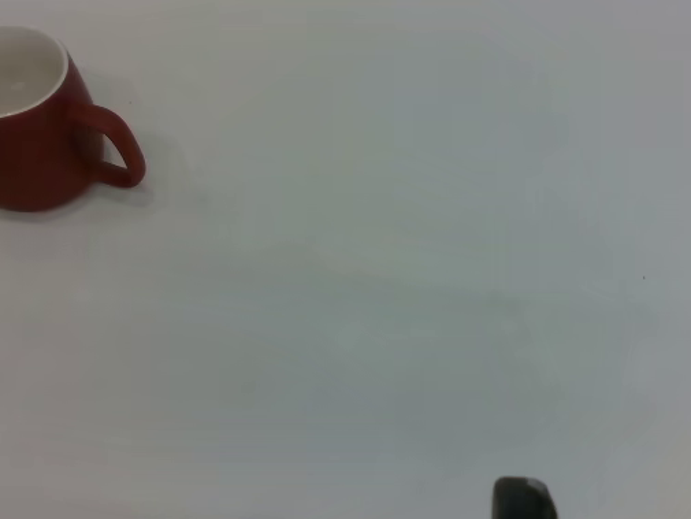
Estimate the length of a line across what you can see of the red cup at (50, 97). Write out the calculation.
Real size ≈ 10.7 cm
Edge pixels: (50, 37), (50, 208)
Size in the image = 208 − 37 = 171 px
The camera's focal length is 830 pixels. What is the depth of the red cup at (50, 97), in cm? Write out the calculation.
Depth = focal length × real size ÷ size in the image = 830 × 10.7 ÷ 171 = 51.9 cm
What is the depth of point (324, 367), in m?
0.514
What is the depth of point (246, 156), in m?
0.593
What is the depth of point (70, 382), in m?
0.496
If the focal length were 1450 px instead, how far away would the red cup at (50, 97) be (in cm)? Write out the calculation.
Depth = focal length × real size ÷ size in the image = 1450 × 10.7 ÷ 171 = 90.7 cm
